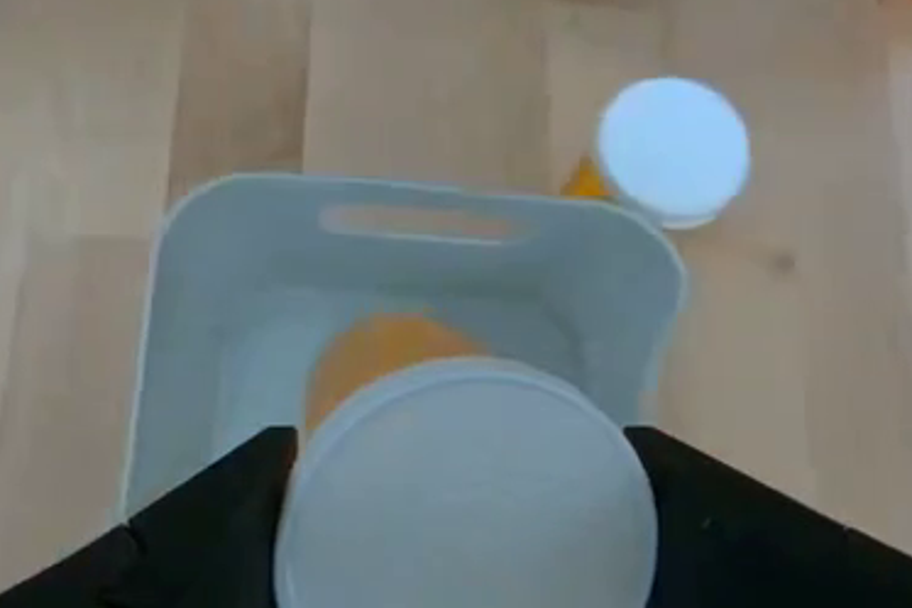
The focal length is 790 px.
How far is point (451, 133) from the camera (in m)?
0.305
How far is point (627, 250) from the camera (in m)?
0.235
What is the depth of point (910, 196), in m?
0.317
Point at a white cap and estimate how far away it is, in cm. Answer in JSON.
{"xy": [673, 159], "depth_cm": 24.0}
